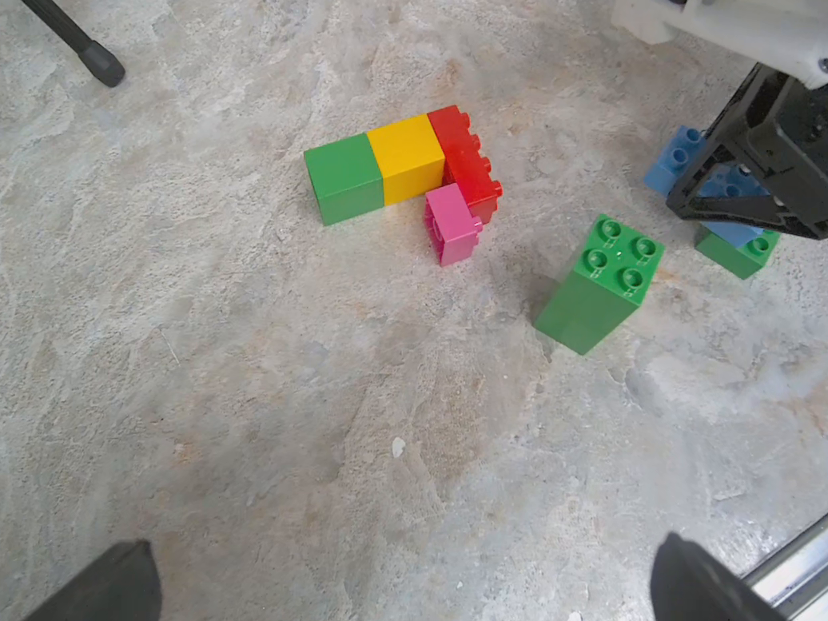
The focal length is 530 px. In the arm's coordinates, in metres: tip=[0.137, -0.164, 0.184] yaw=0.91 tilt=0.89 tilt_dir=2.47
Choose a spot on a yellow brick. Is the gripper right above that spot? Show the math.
Yellow brick: at (408, 151)
Where the gripper would land: (401, 532)
Offset right in the image ≈ 0.004 m
Offset up in the image ≈ 0.184 m
Image right, in the arm's axes = (cos(yaw), sin(yaw)) = (cos(0.91), sin(0.91)) = (0.614, 0.790)
Image up, in the arm's axes = (-sin(yaw), cos(yaw)) = (-0.790, 0.614)
Move = offset right * image right + offset up * image up = 0.004 * (0.614, 0.790) + 0.184 * (-0.790, 0.614) = (-0.143, 0.116) m
Target = tip + move = (0.137, -0.164) + (-0.143, 0.116) = (-0.006, -0.048) m
Length of the move = sqrt((-0.143)^2 + 0.116^2) = 0.184 m
Lined up (within 0.02 m)? 0.184 >= 0.02, so no
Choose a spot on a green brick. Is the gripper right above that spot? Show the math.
Green brick: at (600, 291)
Where the gripper would land: (401, 532)
Offset right in the image ≈ 0.085 m
Offset up in the image ≈ 0.089 m
Image right, in the arm's axes = (cos(yaw), sin(yaw)) = (cos(0.91), sin(0.91)) = (0.614, 0.790)
Image up, in the arm's axes = (-sin(yaw), cos(yaw)) = (-0.790, 0.614)
Move = offset right * image right + offset up * image up = 0.085 * (0.614, 0.790) + 0.089 * (-0.790, 0.614) = (-0.018, 0.122) m
Target = tip + move = (0.137, -0.164) + (-0.018, 0.122) = (0.119, -0.042) m
Length of the move = sqrt((-0.018)^2 + 0.122^2) = 0.123 m
Lined up (within 0.02 m)? 0.123 >= 0.02, so no
